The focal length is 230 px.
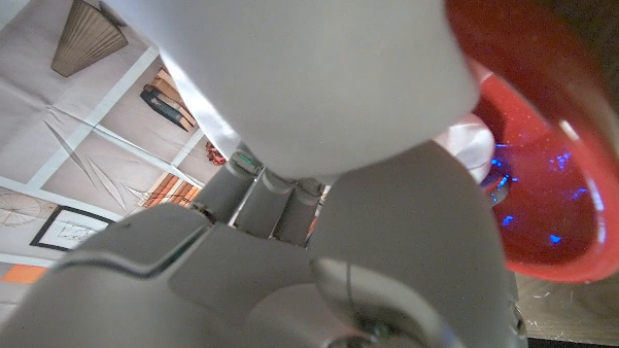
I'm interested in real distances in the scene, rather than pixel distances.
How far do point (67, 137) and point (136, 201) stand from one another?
17.4cm

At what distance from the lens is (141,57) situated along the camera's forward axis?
45.6cm

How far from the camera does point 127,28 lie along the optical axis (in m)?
0.428

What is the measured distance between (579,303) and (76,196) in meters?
0.788

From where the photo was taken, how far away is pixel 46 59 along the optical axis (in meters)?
0.384

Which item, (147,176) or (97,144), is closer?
(97,144)

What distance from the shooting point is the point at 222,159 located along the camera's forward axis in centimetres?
65.7

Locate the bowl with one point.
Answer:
(544, 186)

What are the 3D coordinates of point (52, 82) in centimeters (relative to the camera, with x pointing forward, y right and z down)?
(39.6, -43.2, -14.0)

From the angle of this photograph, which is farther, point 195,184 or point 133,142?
point 195,184

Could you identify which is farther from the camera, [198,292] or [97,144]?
[97,144]

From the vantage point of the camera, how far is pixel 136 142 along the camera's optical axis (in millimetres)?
507

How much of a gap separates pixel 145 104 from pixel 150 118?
0.097 feet

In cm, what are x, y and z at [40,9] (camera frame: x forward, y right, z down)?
(36.2, -40.6, -22.8)

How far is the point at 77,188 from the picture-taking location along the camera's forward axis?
473mm

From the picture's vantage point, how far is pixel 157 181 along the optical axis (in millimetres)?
566

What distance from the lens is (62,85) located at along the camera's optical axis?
1.331ft

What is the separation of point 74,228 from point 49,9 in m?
0.379
